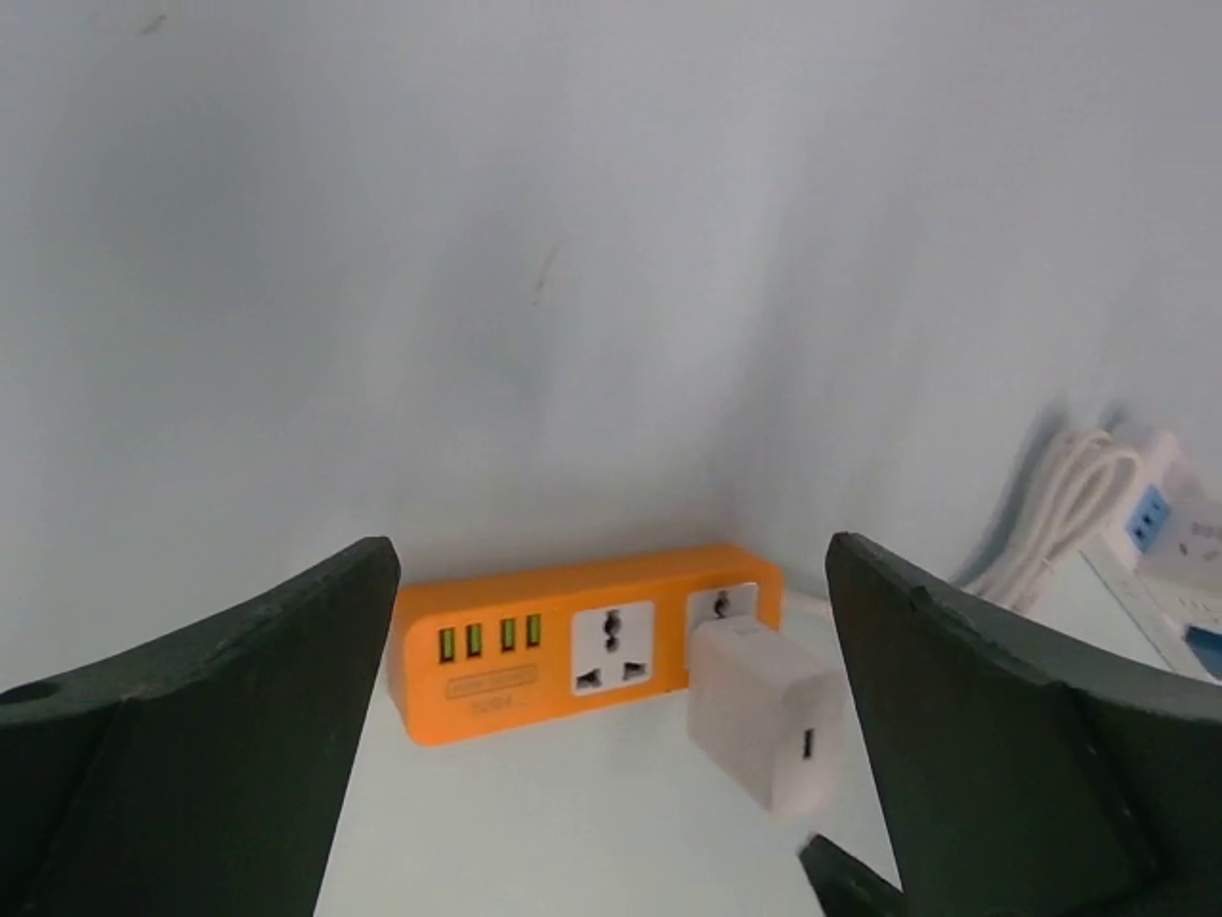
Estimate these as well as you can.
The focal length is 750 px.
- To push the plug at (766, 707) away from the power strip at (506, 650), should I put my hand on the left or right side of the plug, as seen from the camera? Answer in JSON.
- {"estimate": "left"}
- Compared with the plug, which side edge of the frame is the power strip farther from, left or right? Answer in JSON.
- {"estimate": "right"}
